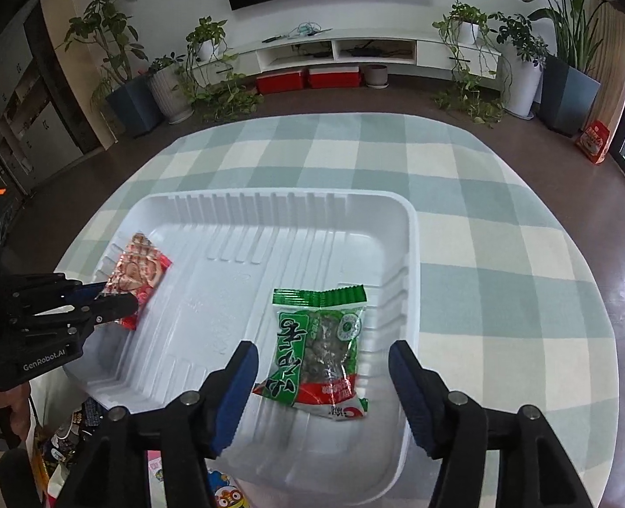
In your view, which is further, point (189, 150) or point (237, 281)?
point (189, 150)

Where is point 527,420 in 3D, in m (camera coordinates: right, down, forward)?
(0.065, 0.048, 0.049)

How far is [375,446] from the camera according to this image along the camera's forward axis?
11.5cm

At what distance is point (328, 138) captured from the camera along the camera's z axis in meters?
0.287

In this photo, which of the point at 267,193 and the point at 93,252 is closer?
the point at 267,193

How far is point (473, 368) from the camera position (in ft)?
0.423

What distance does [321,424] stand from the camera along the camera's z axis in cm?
12.8

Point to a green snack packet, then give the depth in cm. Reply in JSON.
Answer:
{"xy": [316, 349], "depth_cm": 14.2}

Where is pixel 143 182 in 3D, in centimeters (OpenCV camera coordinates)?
(-25.3, -11.2, 33.7)

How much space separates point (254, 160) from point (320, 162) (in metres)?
0.083

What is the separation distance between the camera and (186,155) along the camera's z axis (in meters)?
0.355

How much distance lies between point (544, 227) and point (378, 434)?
0.226m

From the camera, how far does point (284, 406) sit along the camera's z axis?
0.137 metres

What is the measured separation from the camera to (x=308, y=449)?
0.390 feet

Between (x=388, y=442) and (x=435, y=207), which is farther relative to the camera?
(x=435, y=207)

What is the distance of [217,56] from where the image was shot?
1385 millimetres

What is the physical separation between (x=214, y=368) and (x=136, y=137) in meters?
2.608

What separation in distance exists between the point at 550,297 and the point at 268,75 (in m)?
1.954
